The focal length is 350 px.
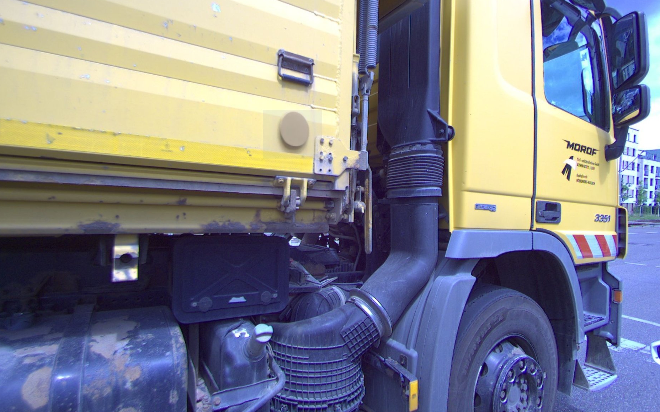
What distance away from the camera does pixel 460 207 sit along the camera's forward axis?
5.35 ft

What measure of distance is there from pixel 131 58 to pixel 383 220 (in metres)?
1.34

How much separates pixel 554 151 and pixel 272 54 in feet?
5.72

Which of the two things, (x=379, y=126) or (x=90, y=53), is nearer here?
(x=90, y=53)

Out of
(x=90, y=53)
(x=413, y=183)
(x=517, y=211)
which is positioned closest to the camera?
(x=90, y=53)

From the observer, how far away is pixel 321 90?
48.2 inches

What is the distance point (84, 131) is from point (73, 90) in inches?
4.9

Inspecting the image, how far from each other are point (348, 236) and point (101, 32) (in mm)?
1883

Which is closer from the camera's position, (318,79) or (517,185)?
(318,79)

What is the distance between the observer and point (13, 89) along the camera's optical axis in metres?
1.01

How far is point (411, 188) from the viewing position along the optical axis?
167 centimetres

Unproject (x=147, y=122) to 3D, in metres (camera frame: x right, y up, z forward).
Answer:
(-0.65, 0.29, 1.24)

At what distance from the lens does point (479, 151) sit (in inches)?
64.3

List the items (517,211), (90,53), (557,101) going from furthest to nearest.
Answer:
(557,101) → (517,211) → (90,53)

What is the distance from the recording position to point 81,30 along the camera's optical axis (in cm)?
109

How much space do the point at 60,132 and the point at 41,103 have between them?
0.30 ft

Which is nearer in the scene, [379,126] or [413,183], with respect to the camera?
[413,183]

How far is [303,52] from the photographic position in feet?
3.39

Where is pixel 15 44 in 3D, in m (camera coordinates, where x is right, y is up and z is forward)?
(-0.90, 0.45, 1.00)

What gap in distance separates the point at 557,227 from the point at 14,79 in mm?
2531

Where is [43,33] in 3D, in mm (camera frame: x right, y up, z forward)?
(-854, 496, 1040)

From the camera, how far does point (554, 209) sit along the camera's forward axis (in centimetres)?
210

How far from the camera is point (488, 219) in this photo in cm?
155
